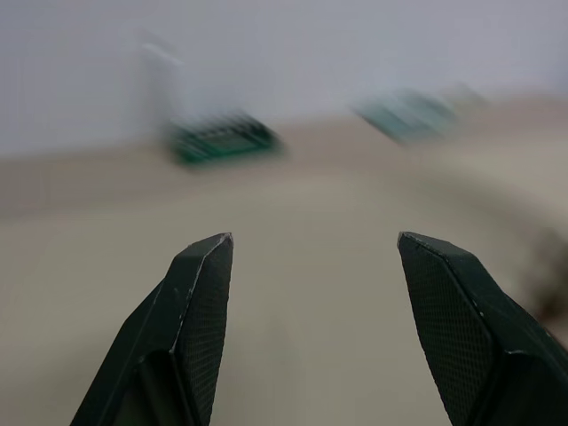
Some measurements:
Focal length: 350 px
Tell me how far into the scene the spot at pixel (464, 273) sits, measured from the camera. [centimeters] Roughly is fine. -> Around 7 centimeters.
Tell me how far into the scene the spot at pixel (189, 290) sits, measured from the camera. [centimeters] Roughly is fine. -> Around 7 centimeters.
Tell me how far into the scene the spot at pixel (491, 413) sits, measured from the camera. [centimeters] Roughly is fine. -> Around 6 centimeters.
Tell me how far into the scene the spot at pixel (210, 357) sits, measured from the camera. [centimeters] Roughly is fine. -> Around 7 centimeters.
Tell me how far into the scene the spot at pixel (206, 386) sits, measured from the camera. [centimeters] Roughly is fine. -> Around 7 centimeters.
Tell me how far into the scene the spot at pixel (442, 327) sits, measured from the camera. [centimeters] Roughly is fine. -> Around 8 centimeters.
